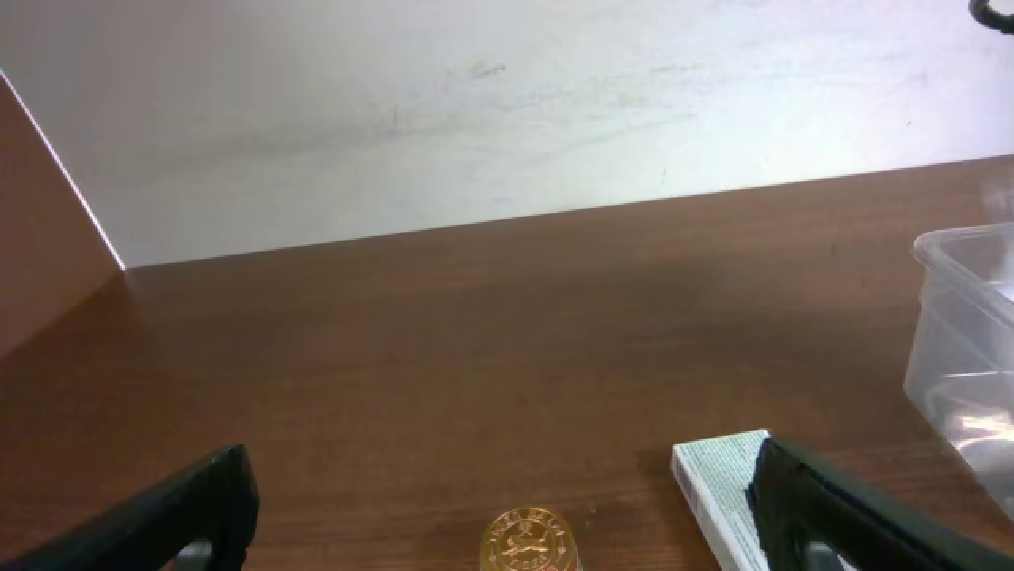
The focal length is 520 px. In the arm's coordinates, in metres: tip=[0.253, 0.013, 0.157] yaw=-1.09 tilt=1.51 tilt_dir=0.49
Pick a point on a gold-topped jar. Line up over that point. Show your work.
Gold-topped jar: at (529, 538)
Going straight down, the gripper lands: below the picture
Offset right in the picture ≈ -0.008 m
Offset up in the picture ≈ 0.063 m
Picture right, in the arm's axes = (cos(yaw), sin(yaw)) = (cos(-1.09), sin(-1.09)) = (0.462, -0.887)
Picture up, in the arm's axes = (-sin(yaw), cos(yaw)) = (0.887, 0.462)
Move = offset right · picture right + offset up · picture up = -0.008 · (0.462, -0.887) + 0.063 · (0.887, 0.462) = (0.052, 0.036) m
Target = tip + move = (0.253, 0.013) + (0.052, 0.036) = (0.305, 0.049) m
Distance to move = √(0.052² + 0.036²) = 0.063 m
Lined up before moving (within 0.02 m)? 0.063 ≥ 0.02, so no
